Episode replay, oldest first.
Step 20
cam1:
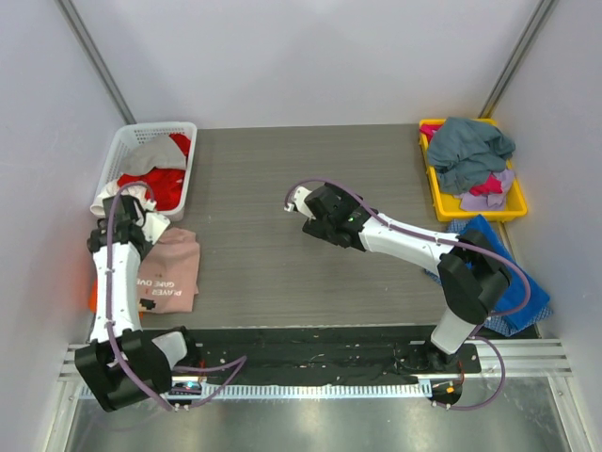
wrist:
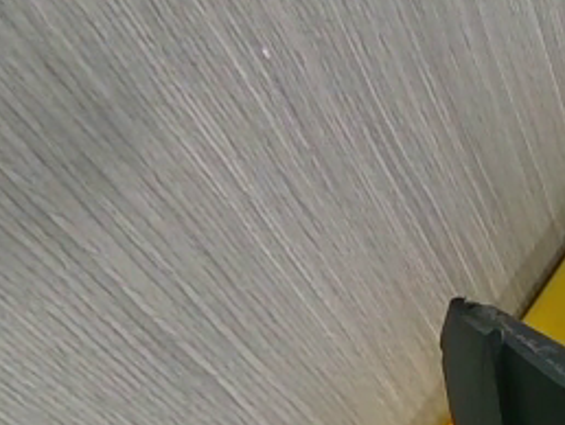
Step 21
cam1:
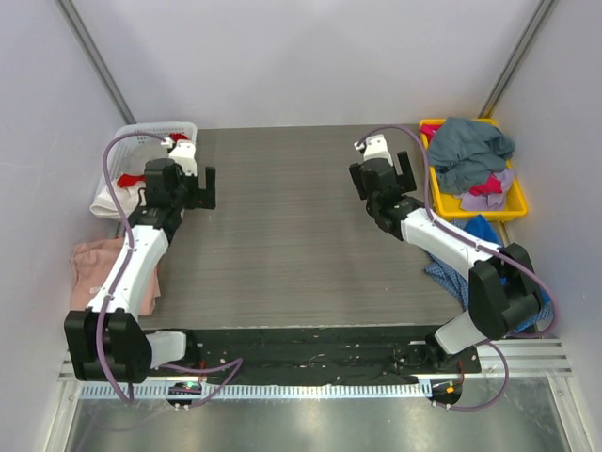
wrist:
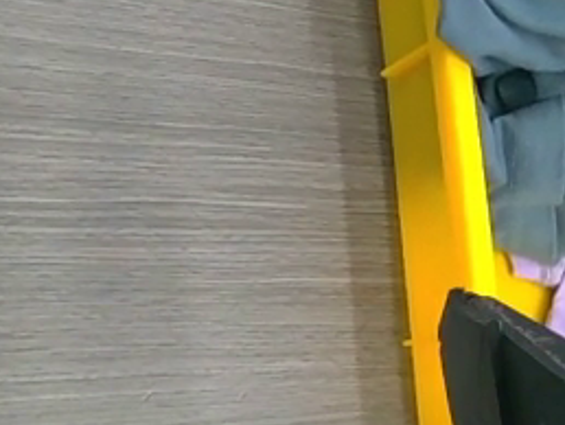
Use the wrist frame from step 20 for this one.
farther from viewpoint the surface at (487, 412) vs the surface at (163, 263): the surface at (163, 263)
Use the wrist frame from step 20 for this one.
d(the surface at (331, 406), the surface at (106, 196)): 0.162 metres
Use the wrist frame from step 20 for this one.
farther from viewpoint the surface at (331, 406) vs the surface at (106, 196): the surface at (331, 406)
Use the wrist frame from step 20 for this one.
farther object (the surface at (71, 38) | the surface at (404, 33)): the surface at (404, 33)
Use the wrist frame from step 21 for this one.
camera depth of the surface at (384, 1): 0.416 metres
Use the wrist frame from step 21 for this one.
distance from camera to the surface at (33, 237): 0.313 metres
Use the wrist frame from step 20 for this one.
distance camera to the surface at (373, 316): 0.371 metres
